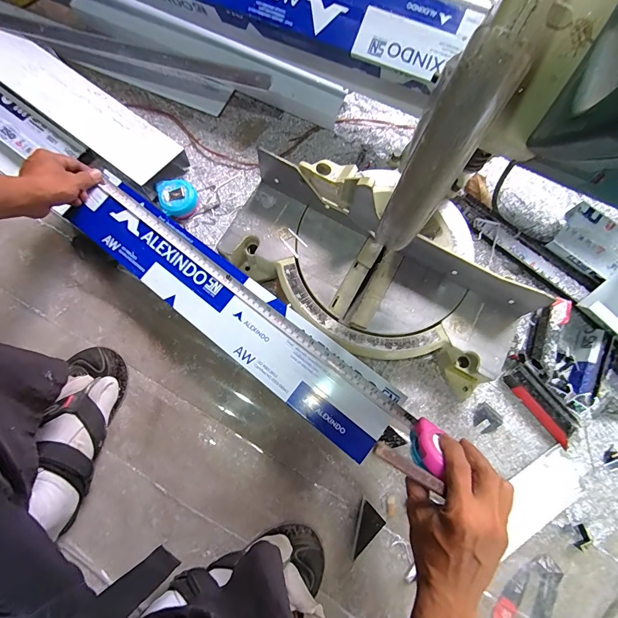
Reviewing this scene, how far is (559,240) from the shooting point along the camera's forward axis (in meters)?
0.589

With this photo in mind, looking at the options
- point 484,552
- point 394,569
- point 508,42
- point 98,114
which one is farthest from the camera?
point 98,114

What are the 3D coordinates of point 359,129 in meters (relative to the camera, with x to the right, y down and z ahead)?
(0.100, -0.353, 0.687)

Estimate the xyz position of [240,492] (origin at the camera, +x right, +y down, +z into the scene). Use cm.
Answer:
(-10.1, 27.0, 51.5)

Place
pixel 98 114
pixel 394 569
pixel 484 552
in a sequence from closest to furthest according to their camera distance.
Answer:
pixel 484 552 < pixel 394 569 < pixel 98 114

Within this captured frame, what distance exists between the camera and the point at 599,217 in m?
0.593

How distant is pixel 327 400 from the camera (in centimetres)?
44.5

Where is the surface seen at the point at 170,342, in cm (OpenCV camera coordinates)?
(-22.5, 5.3, 56.6)

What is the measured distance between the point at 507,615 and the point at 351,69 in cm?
83.8

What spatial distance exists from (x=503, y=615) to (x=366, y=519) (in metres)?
0.221

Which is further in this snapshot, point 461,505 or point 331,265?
point 331,265

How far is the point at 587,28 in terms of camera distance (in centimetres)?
22.5

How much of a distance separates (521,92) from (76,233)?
0.644m

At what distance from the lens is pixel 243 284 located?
1.631 ft

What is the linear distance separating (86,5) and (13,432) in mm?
789

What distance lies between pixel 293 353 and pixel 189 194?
13.63 inches

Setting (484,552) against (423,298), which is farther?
(423,298)

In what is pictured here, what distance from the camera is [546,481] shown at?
52.1cm

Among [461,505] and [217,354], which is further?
[217,354]

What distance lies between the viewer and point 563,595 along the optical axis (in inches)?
19.35

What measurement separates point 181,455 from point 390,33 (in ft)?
2.285

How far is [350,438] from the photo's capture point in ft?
1.415

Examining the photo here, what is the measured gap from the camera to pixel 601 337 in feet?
1.832
